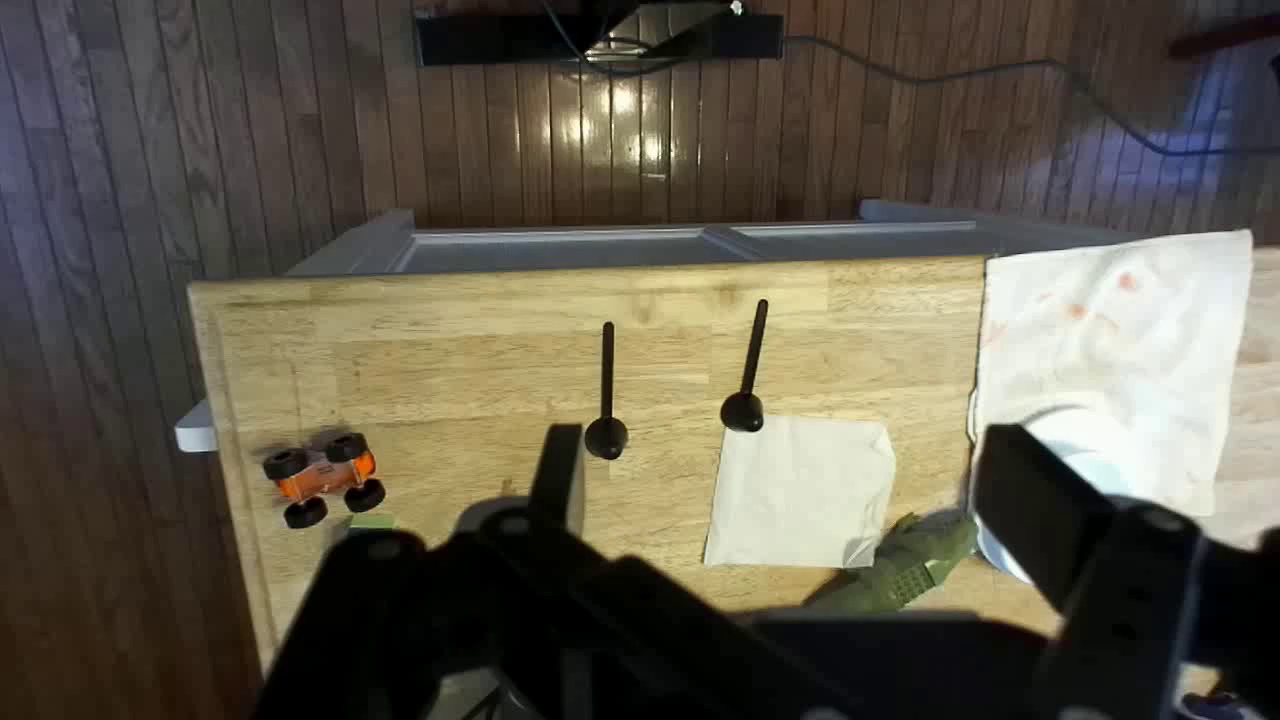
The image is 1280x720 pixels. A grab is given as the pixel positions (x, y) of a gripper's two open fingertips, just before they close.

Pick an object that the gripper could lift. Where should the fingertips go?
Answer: [[717, 433], [767, 390]]

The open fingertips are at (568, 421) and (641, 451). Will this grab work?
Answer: Yes

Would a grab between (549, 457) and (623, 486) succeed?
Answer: No

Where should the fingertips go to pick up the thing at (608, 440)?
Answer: [[579, 446], [638, 423]]

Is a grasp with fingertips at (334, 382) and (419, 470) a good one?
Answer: No

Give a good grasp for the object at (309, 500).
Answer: [[316, 426], [343, 513]]

